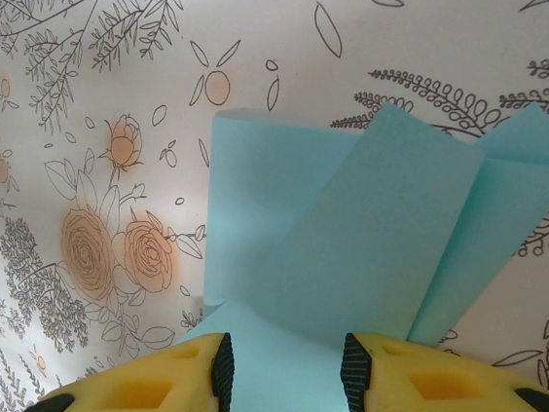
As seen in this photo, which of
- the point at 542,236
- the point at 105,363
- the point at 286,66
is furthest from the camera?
the point at 105,363

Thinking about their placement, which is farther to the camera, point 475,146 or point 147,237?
point 147,237

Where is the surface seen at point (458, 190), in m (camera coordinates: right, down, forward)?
(0.035, -0.003, 0.071)

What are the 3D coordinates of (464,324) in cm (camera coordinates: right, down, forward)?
(3.9, 2.4, 7.6)

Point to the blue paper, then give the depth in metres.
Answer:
[363,224], 0.083 metres

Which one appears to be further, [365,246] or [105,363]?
[105,363]

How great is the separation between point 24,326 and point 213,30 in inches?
7.80

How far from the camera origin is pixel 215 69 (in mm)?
103

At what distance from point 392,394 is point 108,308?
0.422 ft

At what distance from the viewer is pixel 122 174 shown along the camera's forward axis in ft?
0.445

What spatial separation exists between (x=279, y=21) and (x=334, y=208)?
46mm

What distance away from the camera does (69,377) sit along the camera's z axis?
190mm

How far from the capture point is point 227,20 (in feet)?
0.322

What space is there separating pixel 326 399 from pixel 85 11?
146 millimetres

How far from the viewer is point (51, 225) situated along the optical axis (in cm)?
17.3

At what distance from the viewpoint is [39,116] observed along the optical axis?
6.43 inches

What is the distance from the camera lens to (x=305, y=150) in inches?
3.55

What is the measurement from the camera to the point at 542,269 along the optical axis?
0.219ft
